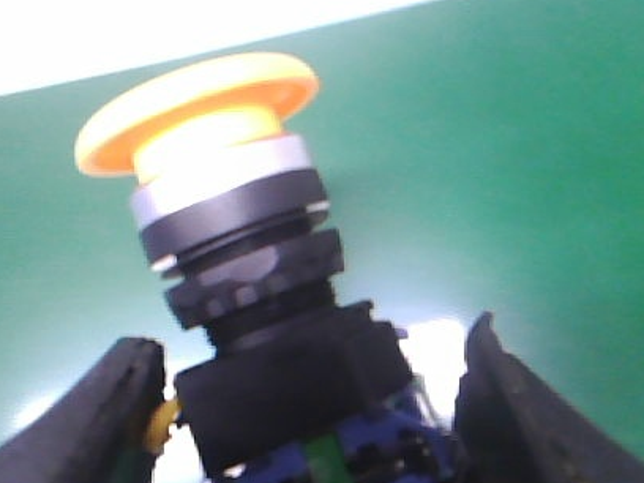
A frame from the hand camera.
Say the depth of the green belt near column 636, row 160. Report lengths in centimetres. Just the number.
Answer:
19.9
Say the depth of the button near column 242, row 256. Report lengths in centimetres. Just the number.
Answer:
10.6
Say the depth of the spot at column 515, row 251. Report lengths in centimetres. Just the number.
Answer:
19.6
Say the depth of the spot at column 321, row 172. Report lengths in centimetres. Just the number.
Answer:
20.2
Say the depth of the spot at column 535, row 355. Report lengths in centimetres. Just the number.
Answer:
19.1
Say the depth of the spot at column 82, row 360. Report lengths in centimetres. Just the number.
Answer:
19.7
